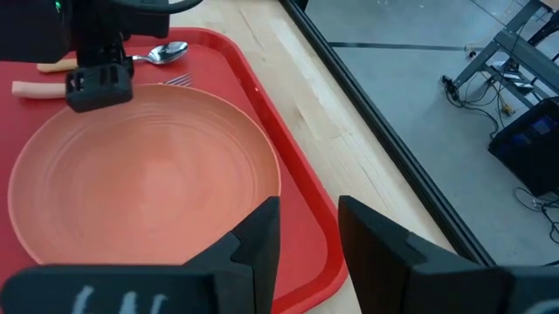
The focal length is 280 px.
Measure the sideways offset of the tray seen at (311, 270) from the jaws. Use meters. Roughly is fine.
0.02 m right

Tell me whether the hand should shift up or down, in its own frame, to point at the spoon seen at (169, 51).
up

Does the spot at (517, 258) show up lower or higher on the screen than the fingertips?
lower

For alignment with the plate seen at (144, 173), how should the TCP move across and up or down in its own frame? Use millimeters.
159 mm left; 66 mm down

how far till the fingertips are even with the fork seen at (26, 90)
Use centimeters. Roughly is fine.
23 cm

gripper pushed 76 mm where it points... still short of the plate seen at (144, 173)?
yes

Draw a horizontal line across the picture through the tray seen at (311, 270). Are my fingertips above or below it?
above

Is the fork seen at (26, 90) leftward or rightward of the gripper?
left

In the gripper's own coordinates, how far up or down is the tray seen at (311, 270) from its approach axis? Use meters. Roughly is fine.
0.16 m down

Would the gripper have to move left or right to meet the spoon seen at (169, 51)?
left

